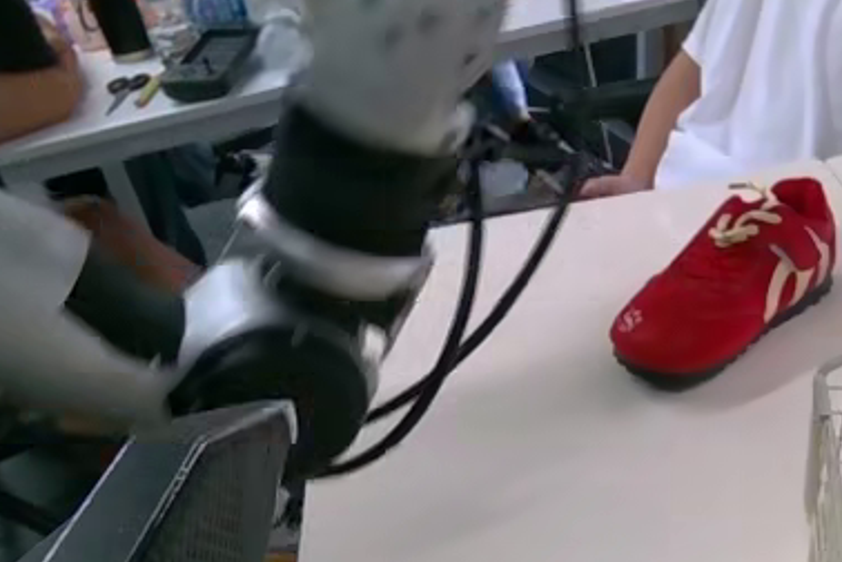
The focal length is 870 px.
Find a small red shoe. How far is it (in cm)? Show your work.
Position in the image: (758, 264)
Opposite edges: (691, 244), (774, 327)
Apparent span = sqrt((774 - 691)^2 + (327 - 244)^2) = 117 px
Actual span: about 6.7 cm
Depth = focal length * actual span / apparent span = 870 * 6.7 / 117 = 49.8 cm
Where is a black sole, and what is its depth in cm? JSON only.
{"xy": [673, 384], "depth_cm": 47.5}
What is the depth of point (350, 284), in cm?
28.0
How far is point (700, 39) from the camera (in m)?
1.073
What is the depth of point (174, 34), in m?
1.203
